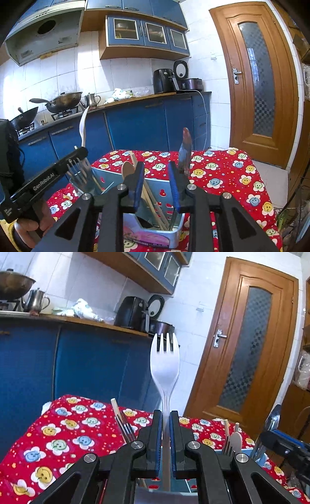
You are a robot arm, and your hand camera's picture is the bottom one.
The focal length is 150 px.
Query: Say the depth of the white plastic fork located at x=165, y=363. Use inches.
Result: 5.2in
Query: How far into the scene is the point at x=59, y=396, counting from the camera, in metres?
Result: 0.574m
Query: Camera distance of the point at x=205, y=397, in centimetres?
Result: 146.5cm
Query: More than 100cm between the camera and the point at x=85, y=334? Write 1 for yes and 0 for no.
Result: 0
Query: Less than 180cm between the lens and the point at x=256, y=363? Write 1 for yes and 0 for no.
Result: 1
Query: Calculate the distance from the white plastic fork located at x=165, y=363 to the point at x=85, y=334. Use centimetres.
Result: 58.1cm
